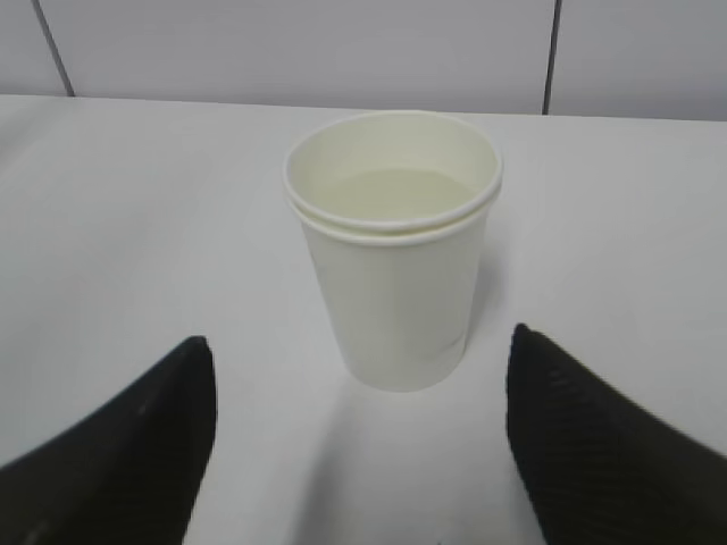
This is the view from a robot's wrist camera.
Measure the width of the cup from the image. Report lengths in mm. No need to be exact.
60 millimeters.

Report the longest visible dimension of the cup. Report lengths in mm. No need to be exact.
103 millimeters.

